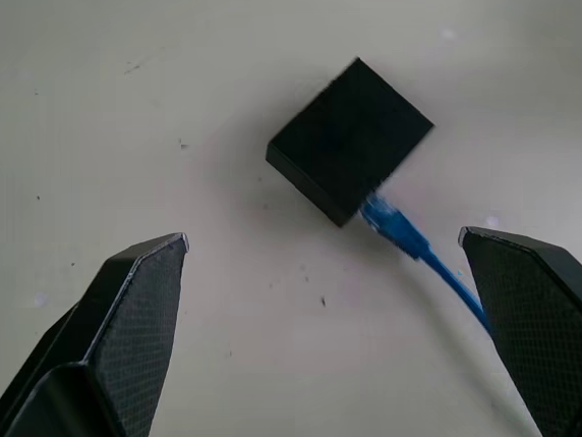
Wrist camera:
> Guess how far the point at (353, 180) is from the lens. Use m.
0.154m
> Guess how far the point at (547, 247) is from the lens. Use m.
0.077m
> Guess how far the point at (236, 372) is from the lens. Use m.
0.148m
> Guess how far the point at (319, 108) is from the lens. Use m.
0.160m
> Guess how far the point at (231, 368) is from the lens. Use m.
0.148m
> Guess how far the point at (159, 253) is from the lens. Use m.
0.083m
